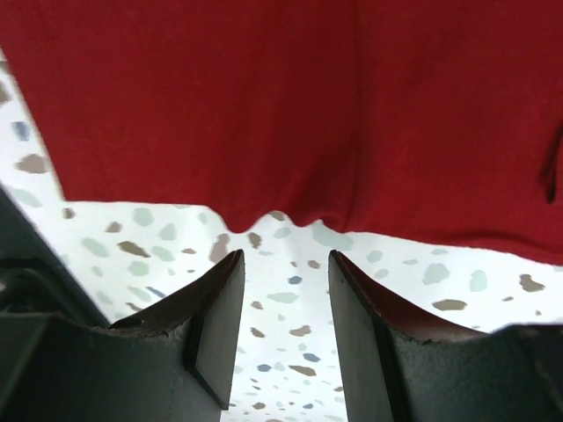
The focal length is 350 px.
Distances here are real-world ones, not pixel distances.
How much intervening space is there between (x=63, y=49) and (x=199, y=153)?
2.71 inches

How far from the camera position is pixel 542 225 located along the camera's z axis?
0.170 metres

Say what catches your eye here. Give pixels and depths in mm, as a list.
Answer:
- table (290,352): 290 mm

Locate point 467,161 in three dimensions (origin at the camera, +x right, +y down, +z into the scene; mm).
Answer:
(80, -25, 154)

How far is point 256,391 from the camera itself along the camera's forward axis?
1.157ft

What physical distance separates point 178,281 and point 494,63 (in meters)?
0.220

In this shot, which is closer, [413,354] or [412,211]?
[413,354]

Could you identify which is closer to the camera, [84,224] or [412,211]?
[412,211]

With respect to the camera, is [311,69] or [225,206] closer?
[311,69]

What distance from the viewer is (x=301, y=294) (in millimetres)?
237

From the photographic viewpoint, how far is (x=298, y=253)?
21.1 cm

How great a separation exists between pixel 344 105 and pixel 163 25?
7.8cm

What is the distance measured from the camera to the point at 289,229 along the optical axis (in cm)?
19.9

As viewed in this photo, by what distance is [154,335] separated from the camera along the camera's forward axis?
0.199ft

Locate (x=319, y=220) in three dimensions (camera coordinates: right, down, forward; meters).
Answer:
(0.017, 0.002, 0.189)

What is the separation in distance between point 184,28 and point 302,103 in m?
0.054

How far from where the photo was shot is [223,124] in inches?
6.23

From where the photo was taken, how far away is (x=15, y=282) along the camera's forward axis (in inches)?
9.66
